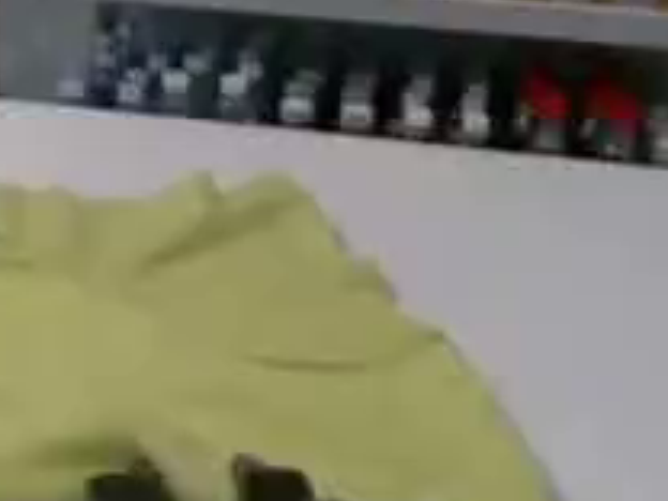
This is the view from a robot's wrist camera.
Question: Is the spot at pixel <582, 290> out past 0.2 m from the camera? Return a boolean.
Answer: True

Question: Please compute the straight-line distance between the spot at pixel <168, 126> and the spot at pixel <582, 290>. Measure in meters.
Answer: 0.240

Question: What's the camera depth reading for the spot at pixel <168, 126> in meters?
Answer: 0.556

